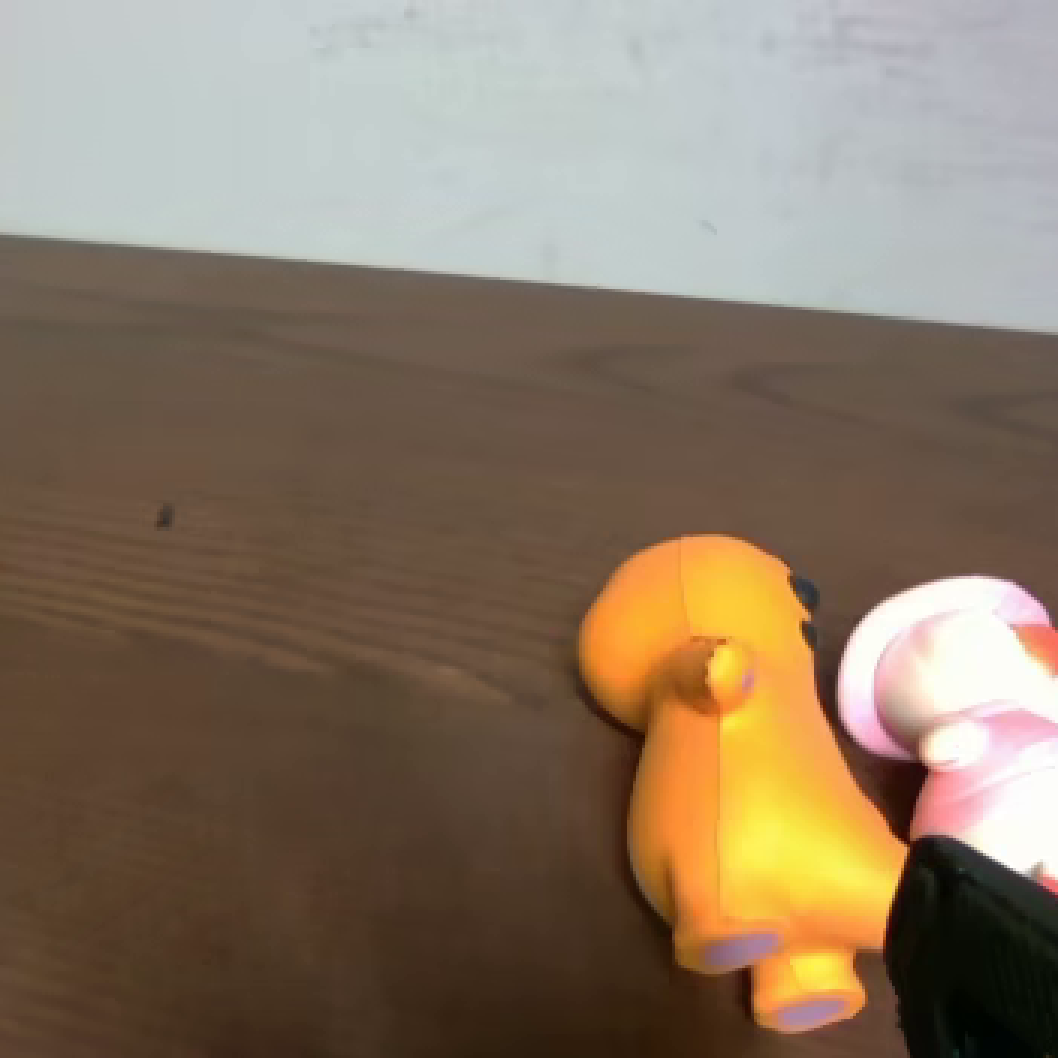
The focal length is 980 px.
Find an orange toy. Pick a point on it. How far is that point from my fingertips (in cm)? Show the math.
Where the fingertips would meet: at (402, 891), depth ≈ 9.5 cm
Orange toy: at (770, 854), depth ≈ 22.3 cm
Ahead = object depth - fingertip depth = 22.3 - 9.5 = 12.8 cm
Right of the fingertips ≈ 8.3 cm
Down from the fingertips ≈ 3.7 cm
Total distance = √(ahead² + right² + down²) = √(12.8² + 8.3² + 3.7²) = 15.7 cm
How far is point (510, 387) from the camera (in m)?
0.497
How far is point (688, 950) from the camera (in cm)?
22.7
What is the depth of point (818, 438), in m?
0.463
